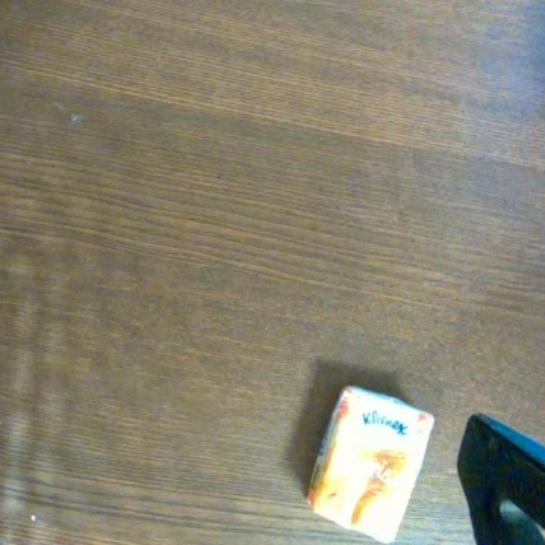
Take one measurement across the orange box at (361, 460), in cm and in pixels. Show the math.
Real span ~ 5.6 cm
Opposite edges: (321, 447), (414, 478)
Span in the image = sqrt((414 - 321)**2 + (478 - 447)**2) = 98 px
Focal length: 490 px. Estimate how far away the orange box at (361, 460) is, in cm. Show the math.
Depth = focal length * real span / span in the image = 490 * 5.6 / 98 = 28.0 cm
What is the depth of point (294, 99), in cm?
33.6
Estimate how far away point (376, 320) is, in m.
0.321
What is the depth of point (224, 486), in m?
0.307
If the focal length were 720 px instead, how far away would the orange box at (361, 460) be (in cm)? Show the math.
Depth = focal length * real span / span in the image = 720 * 5.6 / 98 = 41.1 cm
